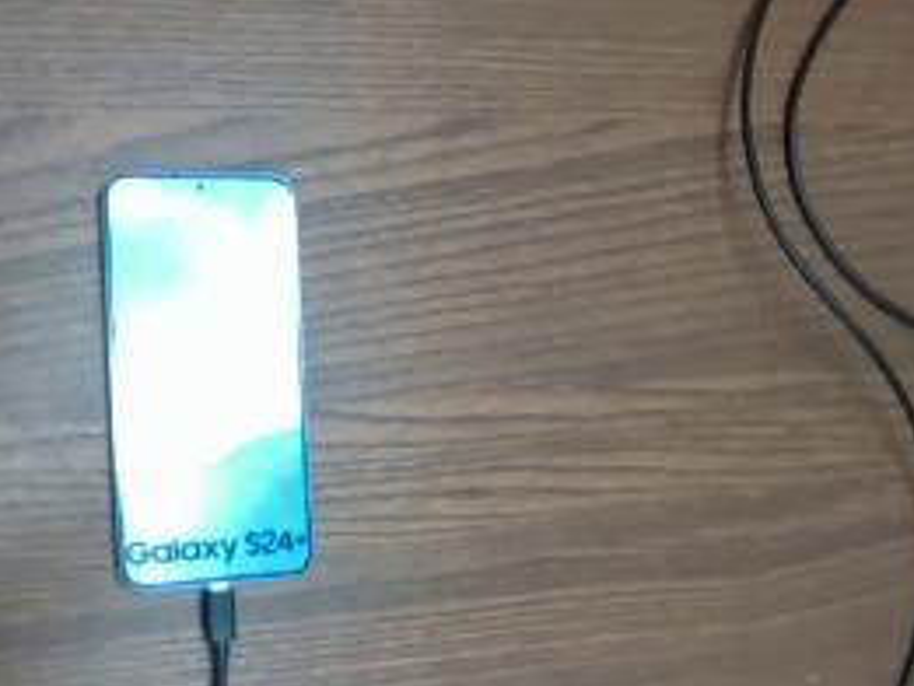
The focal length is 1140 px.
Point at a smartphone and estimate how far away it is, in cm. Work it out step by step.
Position in the image: (201, 229)
Endpoints: (195, 174), (216, 583)
Span in the image = √((216 − 195)² + (583 − 174)²) = 410 px
Physical span ≈ 15.9 cm
Distance from the camera = focal length × physical span / span in the image = 1140 × 15.9 / 410 = 44.2 cm
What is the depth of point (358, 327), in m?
0.472
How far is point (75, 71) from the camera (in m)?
0.445
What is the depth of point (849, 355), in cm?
54.6
